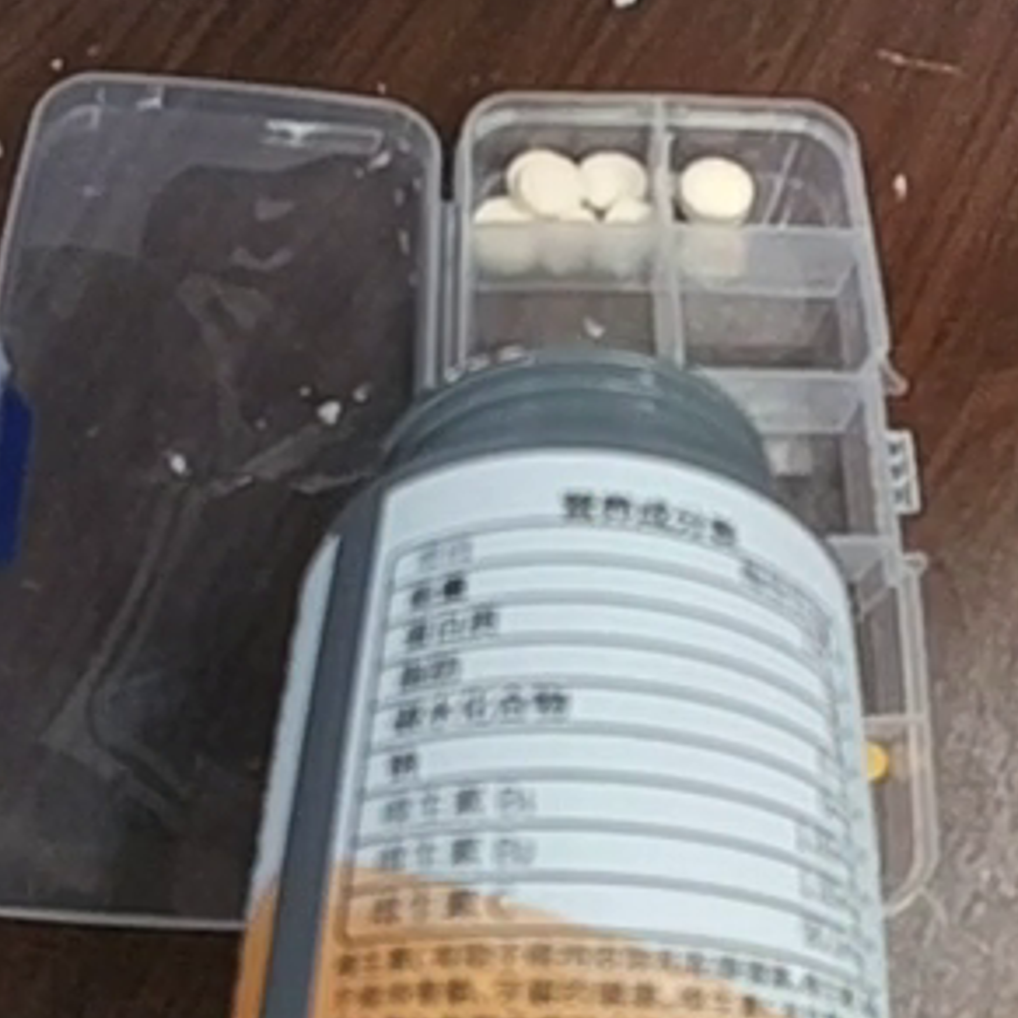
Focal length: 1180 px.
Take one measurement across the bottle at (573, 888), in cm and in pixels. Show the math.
Real size ~ 4.5 cm
Edges: (253, 888), (876, 888)
Size in pixels = 876 - 253 = 623 px
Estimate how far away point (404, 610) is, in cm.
8.6
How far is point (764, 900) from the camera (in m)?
0.072
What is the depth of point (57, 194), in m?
0.167
